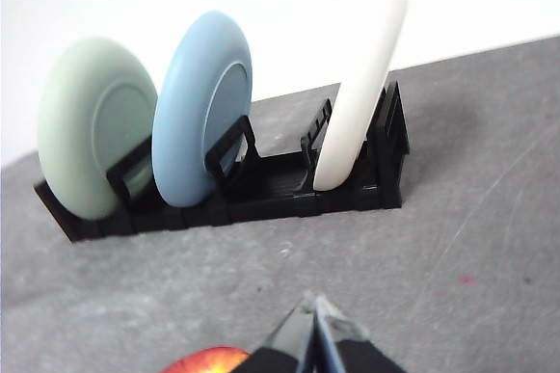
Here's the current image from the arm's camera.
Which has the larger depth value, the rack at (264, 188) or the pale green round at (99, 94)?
the rack
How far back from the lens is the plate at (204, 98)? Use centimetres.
37.8cm
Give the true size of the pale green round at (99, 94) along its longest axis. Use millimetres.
170mm
